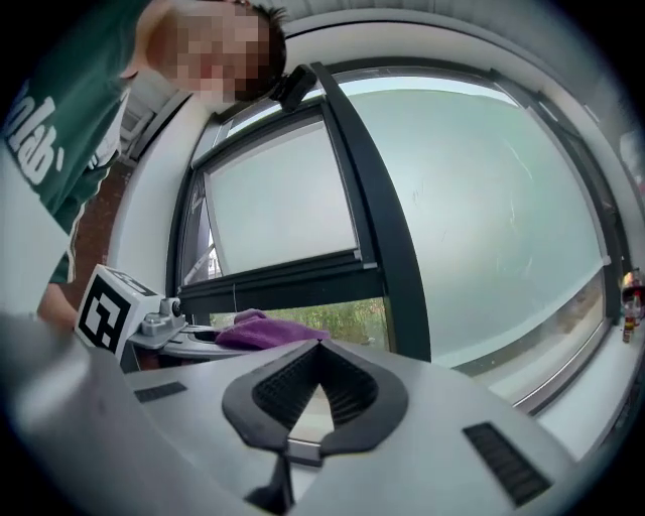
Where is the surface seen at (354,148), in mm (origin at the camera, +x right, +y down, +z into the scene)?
(87, -320, 365)

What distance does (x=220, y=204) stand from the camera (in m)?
0.716

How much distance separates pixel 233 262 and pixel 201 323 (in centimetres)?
33.6

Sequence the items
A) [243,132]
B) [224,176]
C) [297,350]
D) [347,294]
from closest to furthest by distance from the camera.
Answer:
[297,350] < [347,294] < [243,132] < [224,176]

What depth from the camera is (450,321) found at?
0.343m

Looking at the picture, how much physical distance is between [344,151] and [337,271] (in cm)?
36.1

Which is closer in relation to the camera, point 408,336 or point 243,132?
point 408,336

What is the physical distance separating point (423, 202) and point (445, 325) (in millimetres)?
369

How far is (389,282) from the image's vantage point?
11.74 inches

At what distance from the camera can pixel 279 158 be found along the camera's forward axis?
633 millimetres

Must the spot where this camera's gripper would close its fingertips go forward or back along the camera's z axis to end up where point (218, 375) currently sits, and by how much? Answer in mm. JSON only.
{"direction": "back", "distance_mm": 58}

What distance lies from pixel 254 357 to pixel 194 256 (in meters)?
0.793

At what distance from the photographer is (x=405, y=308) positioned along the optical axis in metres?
0.282

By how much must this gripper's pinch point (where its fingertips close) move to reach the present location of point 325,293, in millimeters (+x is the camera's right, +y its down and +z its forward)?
(11, 24, 261)

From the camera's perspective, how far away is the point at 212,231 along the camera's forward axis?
70.6 cm

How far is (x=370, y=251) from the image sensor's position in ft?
1.123

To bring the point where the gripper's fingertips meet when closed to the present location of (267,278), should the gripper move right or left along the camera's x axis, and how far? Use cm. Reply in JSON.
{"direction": "left", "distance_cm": 14.4}

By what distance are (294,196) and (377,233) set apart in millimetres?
450

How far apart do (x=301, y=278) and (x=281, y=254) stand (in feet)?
1.012

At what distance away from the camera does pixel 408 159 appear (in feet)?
1.395

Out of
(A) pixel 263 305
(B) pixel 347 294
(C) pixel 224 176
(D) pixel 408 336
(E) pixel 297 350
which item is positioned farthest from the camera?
(C) pixel 224 176

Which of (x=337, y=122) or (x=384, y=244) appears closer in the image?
(x=384, y=244)

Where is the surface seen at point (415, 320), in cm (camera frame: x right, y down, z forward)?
(18.9, 12.0, 27.3)

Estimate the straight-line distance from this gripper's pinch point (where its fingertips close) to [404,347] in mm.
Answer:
271

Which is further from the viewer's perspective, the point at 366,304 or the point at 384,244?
the point at 366,304

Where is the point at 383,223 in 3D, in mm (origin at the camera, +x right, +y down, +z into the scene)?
(132, -86, 316)

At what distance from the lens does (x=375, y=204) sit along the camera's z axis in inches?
12.89
